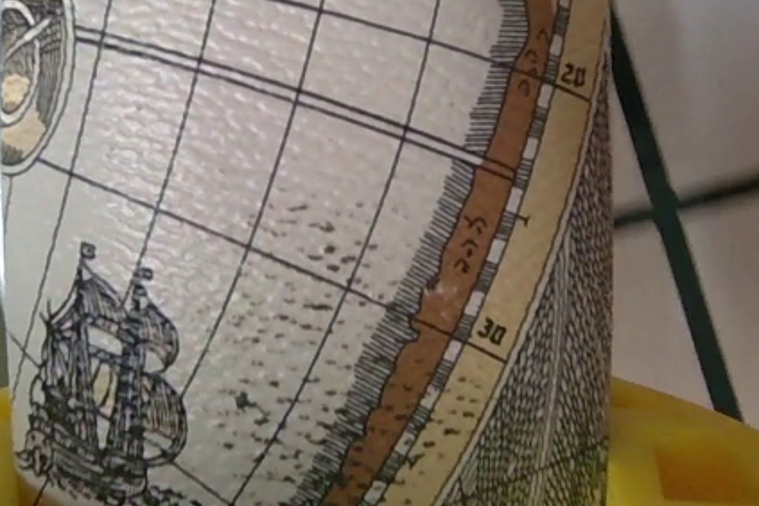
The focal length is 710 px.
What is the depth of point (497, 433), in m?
0.064
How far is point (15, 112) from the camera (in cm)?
7.1
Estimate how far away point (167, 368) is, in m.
0.065
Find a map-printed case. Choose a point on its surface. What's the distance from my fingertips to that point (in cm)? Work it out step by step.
Where the fingertips would meet: at (305, 419), depth ≈ 9.3 cm
Map-printed case: at (291, 171), depth ≈ 6.4 cm
Forward = object depth - fingertip depth = 6.4 - 9.3 = -2.9 cm
Right of the fingertips ≈ -0.2 cm
Down from the fingertips ≈ -3.3 cm
Total distance = √(forward² + right² + down²) = √((-2.9)² + (-0.2)² + (-3.3)²) = 4.4 cm
